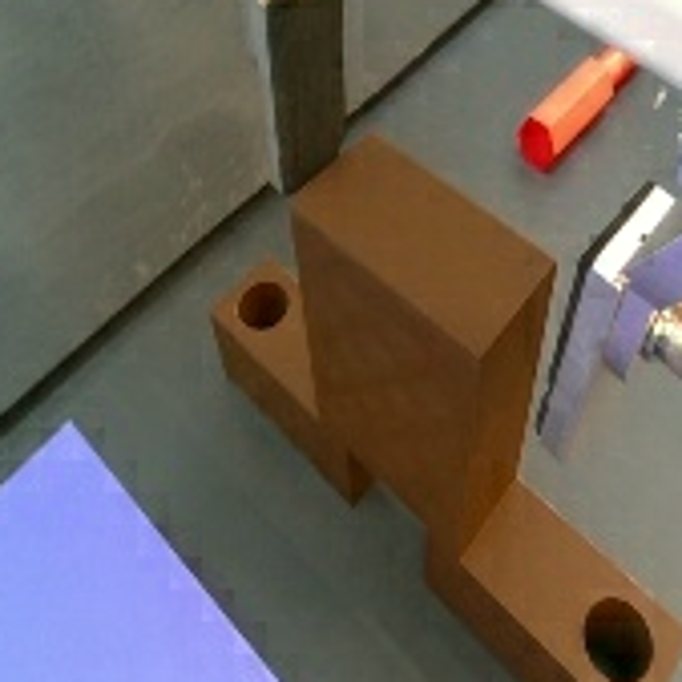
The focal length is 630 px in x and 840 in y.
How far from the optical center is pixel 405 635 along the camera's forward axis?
204 millimetres

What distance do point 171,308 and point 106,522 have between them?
0.415ft

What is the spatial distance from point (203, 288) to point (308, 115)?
141 millimetres

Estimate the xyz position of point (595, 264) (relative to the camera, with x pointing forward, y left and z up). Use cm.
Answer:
(10.9, -4.5, 1.0)

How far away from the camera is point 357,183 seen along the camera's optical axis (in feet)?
0.54

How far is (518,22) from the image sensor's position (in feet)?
1.29

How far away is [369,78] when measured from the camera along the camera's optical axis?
0.35m

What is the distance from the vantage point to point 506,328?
0.14 m

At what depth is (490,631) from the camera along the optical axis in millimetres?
190

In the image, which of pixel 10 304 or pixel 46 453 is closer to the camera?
pixel 46 453

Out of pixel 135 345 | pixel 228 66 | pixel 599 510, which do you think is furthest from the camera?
pixel 228 66

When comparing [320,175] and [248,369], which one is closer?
[320,175]

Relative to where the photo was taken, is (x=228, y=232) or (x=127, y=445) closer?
(x=127, y=445)

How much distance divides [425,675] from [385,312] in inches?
3.88

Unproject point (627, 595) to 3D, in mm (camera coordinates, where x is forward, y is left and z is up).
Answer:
(173, -83, -55)

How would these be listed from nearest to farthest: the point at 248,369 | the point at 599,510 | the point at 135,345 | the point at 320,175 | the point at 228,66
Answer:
the point at 320,175 → the point at 599,510 → the point at 248,369 → the point at 135,345 → the point at 228,66

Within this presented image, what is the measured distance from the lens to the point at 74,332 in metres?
0.27

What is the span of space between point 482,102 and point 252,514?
219 mm

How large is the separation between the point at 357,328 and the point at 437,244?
2.8 cm

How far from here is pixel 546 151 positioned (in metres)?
0.32

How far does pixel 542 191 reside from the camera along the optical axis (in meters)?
0.31

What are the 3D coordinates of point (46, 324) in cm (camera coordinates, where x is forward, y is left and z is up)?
(26.5, 11.9, 0.5)

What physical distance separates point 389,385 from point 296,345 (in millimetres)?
73
